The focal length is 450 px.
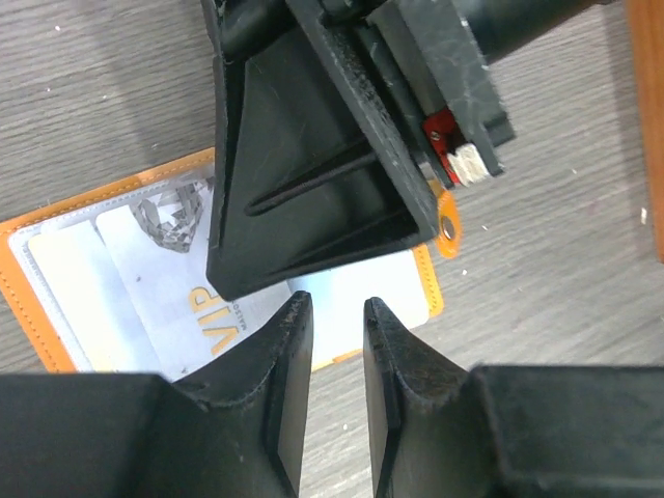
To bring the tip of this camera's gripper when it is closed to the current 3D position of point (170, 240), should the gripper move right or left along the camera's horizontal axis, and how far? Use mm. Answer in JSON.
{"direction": "left", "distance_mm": 57}

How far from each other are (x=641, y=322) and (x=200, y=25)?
27.0cm

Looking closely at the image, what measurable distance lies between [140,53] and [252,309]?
102mm

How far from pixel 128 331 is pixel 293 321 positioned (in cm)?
7.7

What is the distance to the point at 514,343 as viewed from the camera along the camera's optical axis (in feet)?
0.75

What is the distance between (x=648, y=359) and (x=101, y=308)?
0.940 feet

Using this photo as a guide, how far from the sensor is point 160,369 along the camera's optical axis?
165 mm

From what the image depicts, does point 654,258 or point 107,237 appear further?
point 654,258

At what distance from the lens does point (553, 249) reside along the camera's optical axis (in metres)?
0.23

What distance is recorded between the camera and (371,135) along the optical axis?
9.3cm

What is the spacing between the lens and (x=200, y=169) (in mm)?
164

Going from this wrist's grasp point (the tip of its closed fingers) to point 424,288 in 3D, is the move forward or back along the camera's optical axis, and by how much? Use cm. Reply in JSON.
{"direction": "forward", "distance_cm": 5.0}

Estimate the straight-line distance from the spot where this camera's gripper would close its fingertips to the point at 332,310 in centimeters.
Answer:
3.5

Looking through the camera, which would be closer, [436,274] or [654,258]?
[436,274]

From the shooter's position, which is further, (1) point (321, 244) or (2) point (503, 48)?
(1) point (321, 244)

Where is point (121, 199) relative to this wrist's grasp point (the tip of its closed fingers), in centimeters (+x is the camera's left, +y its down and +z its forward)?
(7.1, -3.5, 0.0)

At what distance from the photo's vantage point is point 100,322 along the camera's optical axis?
156 mm

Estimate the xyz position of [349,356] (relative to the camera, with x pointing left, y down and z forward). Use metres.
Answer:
(-0.008, 0.048, 0.201)

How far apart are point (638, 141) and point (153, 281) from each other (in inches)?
9.51

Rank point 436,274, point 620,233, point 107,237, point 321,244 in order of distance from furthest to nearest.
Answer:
point 620,233 > point 436,274 > point 107,237 > point 321,244

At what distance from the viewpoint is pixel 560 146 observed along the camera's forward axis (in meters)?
0.22

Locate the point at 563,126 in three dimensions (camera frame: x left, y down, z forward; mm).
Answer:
(-113, -60, 214)

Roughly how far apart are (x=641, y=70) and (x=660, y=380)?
0.796ft

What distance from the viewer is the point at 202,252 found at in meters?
0.16

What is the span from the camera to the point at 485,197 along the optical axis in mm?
210

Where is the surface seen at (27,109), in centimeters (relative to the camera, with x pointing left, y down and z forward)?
(10.6, -4.9, 15.8)

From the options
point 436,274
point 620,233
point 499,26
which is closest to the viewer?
point 499,26
